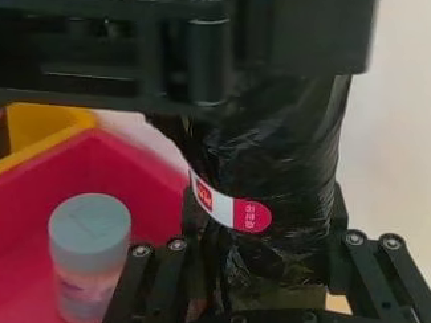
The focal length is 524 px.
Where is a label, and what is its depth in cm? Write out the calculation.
Location: (243, 212)
Endpoints: (191, 188), (269, 228)
Size in pixels = √((269 − 191)² + (228 − 188)²) = 88 px
Real size ≈ 2.3 cm
Distance = focal length × real size / size in pixels = 524 × 2.3 / 88 = 13.7 cm
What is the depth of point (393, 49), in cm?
26.5
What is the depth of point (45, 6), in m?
0.069
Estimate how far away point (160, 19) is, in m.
0.075
